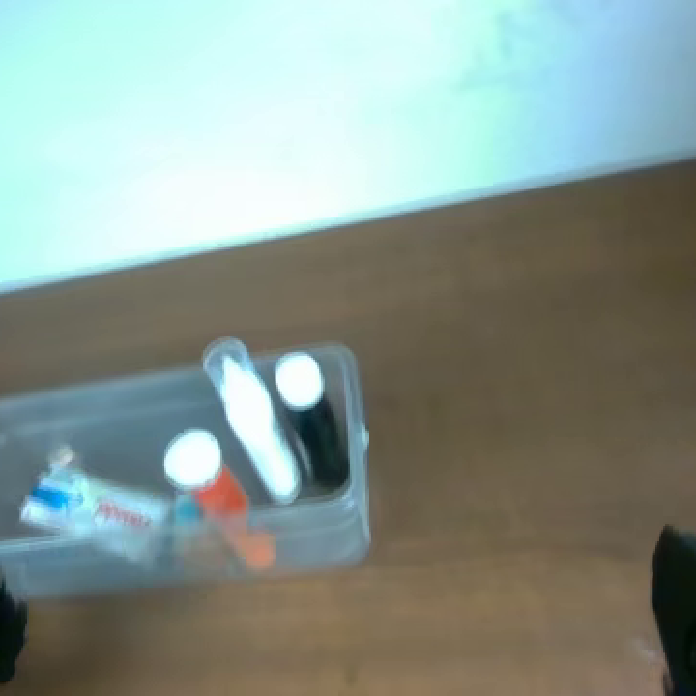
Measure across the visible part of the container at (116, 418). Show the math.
Actual span ≈ 15.8 cm
Endpoints: (123, 377), (153, 583)
Span in pixels = √((153 − 123)² + (583 − 377)²) = 208 px
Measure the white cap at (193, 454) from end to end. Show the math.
Actual span ≈ 3.7 cm
Endpoints: (193, 430), (193, 490)
Span in pixels = 490 − 430 = 60 px
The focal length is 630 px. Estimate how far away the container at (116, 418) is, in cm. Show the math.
Depth = focal length × actual span ÷ span in pixels = 630 × 15.8 ÷ 208 = 47.9 cm
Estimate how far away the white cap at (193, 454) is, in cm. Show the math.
Depth = focal length × actual span ÷ span in pixels = 630 × 3.7 ÷ 60 = 38.9 cm
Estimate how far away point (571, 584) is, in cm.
40.7
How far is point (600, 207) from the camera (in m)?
0.643
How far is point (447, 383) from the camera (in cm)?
53.9
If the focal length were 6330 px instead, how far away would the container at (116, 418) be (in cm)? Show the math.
Depth = focal length × actual span ÷ span in pixels = 6330 × 15.8 ÷ 208 = 480.8 cm
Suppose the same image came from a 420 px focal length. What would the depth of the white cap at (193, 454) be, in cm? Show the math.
Depth = focal length × actual span ÷ span in pixels = 420 × 3.7 ÷ 60 = 25.9 cm
